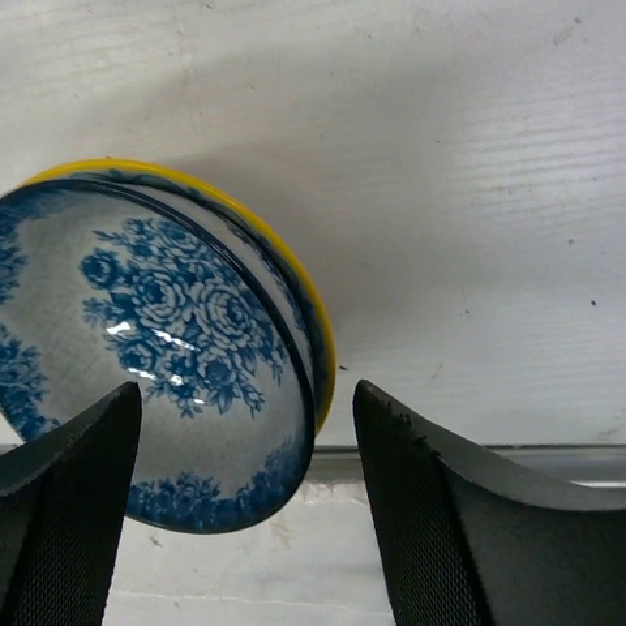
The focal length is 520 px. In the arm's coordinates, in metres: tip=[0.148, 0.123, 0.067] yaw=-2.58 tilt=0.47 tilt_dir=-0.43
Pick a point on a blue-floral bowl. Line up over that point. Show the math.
Blue-floral bowl: at (95, 287)
Where the gripper would land: (265, 349)
Error right in the picture ≈ -0.061 m
Error up in the picture ≈ 0.014 m
Picture right, in the arm's axes = (cos(yaw), sin(yaw)) = (cos(-2.58), sin(-2.58)) = (-0.846, -0.533)
Picture up, in the arm's axes = (-sin(yaw), cos(yaw)) = (0.533, -0.846)
Move = error right × picture right + error up × picture up = -0.061 × (-0.846, -0.533) + 0.014 × (0.533, -0.846) = (0.059, 0.021) m
New position = tip + move = (0.148, 0.123) + (0.059, 0.021) = (0.207, 0.144) m
Distance to move = √(0.059² + 0.021²) = 0.063 m
Lined up before moving (within 0.02 m)? 0.063 ≥ 0.02, so no
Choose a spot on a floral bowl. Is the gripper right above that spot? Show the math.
Floral bowl: at (145, 176)
Where the gripper would land: (265, 349)
Error right in the picture ≈ -0.030 m
Error up in the picture ≈ 0.056 m
Picture right, in the arm's axes = (cos(yaw), sin(yaw)) = (cos(-2.58), sin(-2.58)) = (-0.846, -0.533)
Picture up, in the arm's axes = (-sin(yaw), cos(yaw)) = (0.533, -0.846)
Move = error right × picture right + error up × picture up = -0.030 × (-0.846, -0.533) + 0.056 × (0.533, -0.846) = (0.055, -0.031) m
New position = tip + move = (0.148, 0.123) + (0.055, -0.031) = (0.203, 0.092) m
Distance to move = √(0.055² + (-0.031)²) = 0.063 m
Lined up (within 0.02 m)? 0.063 ≥ 0.02, so no
